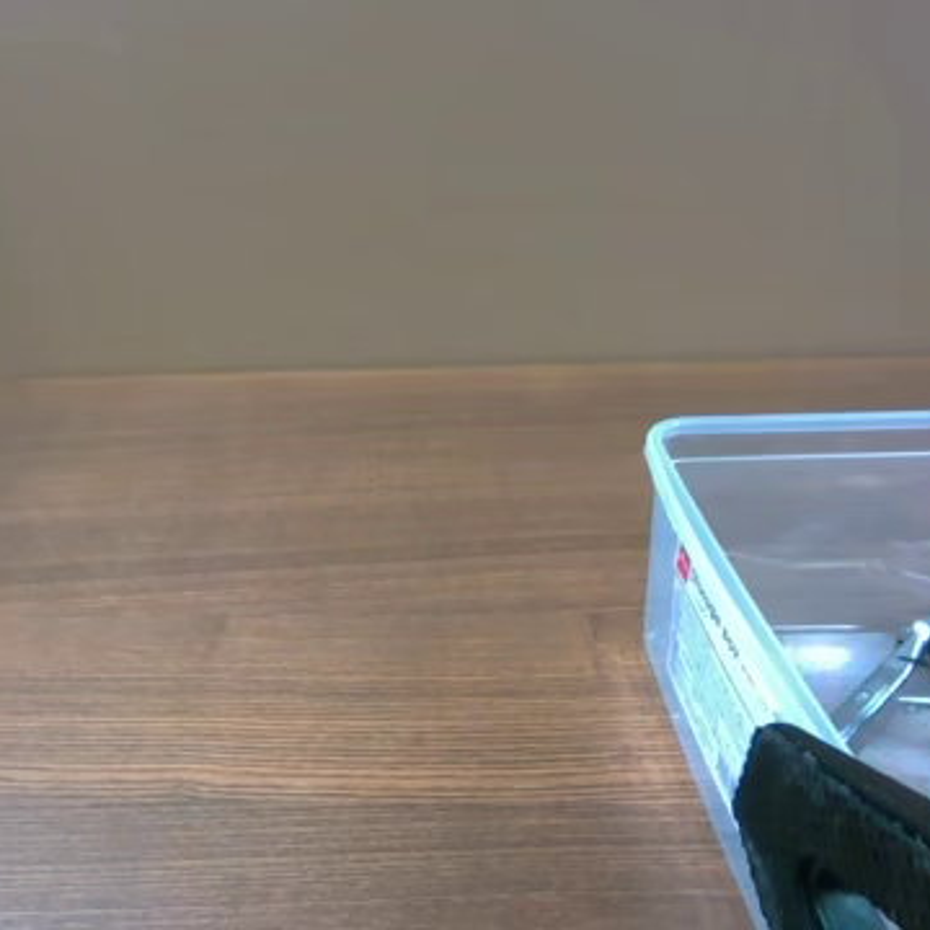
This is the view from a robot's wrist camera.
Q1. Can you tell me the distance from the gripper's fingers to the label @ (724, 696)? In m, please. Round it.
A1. 0.19 meters

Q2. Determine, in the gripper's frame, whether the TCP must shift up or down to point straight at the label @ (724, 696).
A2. down

